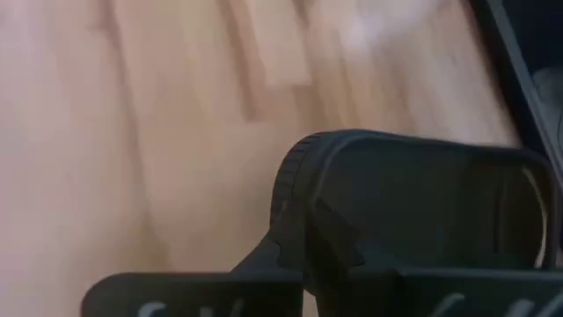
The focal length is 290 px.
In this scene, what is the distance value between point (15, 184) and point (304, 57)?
0.203 meters

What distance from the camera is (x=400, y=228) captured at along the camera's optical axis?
0.167 m

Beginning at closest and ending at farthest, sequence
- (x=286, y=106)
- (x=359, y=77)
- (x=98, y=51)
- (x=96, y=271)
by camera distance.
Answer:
(x=96, y=271) → (x=98, y=51) → (x=286, y=106) → (x=359, y=77)

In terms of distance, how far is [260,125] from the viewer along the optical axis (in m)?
0.204

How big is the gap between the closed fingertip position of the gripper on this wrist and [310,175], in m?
0.013

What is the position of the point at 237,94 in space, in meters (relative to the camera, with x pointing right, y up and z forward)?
(-0.029, 0.046, 0.203)

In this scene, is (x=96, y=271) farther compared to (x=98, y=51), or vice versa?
(x=98, y=51)

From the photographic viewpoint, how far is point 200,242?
0.172 metres

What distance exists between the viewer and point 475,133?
0.293 metres

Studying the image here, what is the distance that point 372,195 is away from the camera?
160mm

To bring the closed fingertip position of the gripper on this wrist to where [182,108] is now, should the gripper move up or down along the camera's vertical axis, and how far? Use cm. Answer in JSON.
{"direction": "up", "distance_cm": 5.2}

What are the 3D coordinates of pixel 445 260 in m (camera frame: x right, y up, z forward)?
(0.105, -0.063, 0.178)

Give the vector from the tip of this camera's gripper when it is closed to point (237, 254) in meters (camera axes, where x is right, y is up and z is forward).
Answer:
(-0.036, -0.041, 0.070)

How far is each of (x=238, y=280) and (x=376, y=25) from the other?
0.968ft

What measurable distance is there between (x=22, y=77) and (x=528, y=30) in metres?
0.470

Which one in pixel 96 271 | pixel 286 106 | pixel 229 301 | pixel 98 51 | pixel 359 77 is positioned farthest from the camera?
pixel 359 77

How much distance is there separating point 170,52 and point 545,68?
0.399m

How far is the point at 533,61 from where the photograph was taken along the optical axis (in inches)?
12.68

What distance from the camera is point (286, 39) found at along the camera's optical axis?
0.752ft

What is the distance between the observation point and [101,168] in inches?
6.35

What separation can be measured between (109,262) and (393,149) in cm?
17.1

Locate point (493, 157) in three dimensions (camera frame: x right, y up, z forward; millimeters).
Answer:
(155, 2, 204)

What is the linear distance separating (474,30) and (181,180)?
14.59 inches

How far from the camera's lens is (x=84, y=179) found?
0.157 metres

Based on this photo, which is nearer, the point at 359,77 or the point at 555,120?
the point at 359,77

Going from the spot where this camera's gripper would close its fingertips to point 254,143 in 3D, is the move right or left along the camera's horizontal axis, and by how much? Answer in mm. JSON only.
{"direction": "left", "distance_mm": 27}

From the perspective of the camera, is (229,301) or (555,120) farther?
(555,120)
